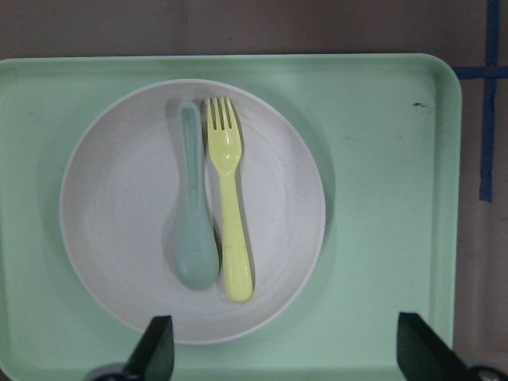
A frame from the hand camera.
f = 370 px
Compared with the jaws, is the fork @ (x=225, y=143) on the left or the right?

left

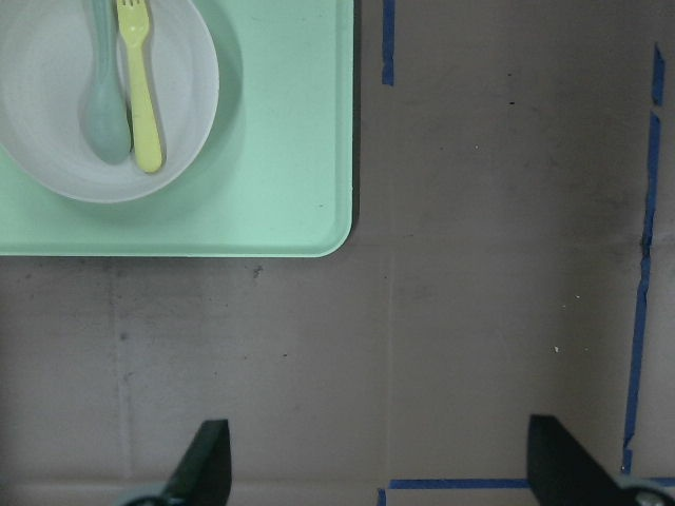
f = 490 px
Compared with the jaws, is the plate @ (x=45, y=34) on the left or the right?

left

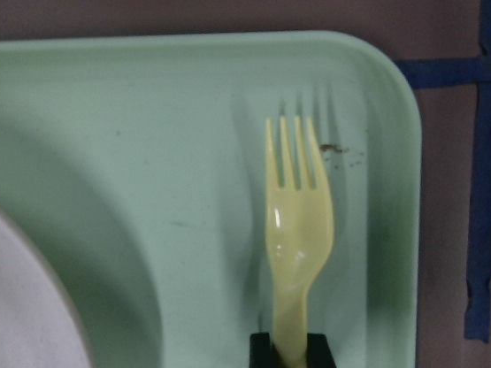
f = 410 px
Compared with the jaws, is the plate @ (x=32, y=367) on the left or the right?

left

